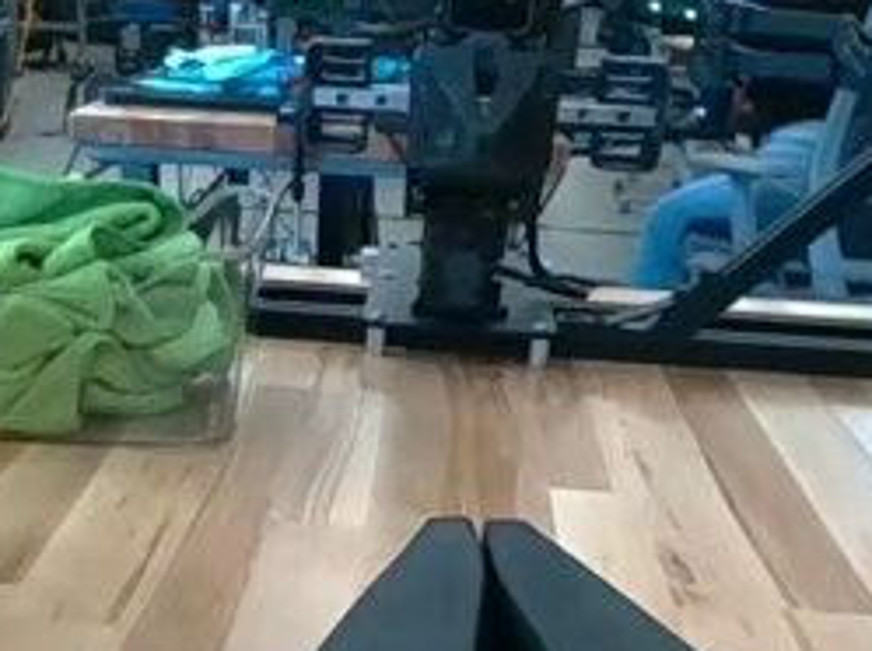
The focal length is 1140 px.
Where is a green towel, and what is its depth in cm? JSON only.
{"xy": [117, 320], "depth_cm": 58.9}
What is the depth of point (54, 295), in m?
0.572
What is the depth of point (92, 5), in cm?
492.4
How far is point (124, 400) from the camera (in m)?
0.605
